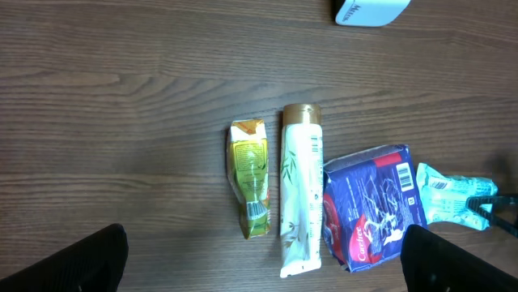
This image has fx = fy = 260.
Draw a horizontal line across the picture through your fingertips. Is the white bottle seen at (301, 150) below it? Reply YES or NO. NO
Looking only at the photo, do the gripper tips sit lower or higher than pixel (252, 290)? Higher
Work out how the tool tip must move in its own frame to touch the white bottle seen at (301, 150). Right by 4.9 centimeters / down by 6.7 centimeters / forward by 20.3 centimeters
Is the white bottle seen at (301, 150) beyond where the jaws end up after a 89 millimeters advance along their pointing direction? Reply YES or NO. YES
